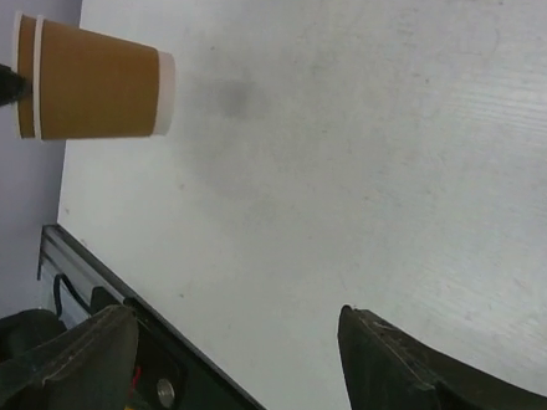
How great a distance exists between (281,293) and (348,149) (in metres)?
0.122

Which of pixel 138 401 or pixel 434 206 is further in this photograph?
pixel 138 401

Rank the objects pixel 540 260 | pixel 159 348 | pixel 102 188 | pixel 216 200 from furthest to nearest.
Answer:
1. pixel 102 188
2. pixel 159 348
3. pixel 216 200
4. pixel 540 260

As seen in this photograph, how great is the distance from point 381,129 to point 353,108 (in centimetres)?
2.7

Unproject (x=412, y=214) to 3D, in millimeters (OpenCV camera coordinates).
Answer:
(84, 6, 303)

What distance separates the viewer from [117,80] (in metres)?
0.326

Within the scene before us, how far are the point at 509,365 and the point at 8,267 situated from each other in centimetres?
68.3

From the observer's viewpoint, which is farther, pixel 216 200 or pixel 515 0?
pixel 216 200

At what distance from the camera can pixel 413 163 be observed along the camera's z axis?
0.304 meters

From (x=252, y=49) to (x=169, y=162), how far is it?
0.147 m

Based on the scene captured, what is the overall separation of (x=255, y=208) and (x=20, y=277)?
1.651ft

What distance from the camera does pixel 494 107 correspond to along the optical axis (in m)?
0.272

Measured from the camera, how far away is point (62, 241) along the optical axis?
673 millimetres

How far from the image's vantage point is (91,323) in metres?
0.119

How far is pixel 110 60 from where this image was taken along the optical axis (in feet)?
1.064

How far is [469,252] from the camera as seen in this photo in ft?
0.914

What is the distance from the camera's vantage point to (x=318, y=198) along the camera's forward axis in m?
0.355

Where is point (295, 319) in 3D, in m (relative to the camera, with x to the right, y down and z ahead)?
(0.016, 0.087, 0.368)

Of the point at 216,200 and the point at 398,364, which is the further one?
the point at 216,200

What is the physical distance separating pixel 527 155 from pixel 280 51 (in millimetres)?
198

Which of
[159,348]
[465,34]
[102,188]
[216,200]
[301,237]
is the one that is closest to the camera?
[465,34]

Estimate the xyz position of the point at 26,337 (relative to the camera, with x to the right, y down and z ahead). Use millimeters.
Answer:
(-230, 123, 434)

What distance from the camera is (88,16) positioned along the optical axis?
0.619 meters
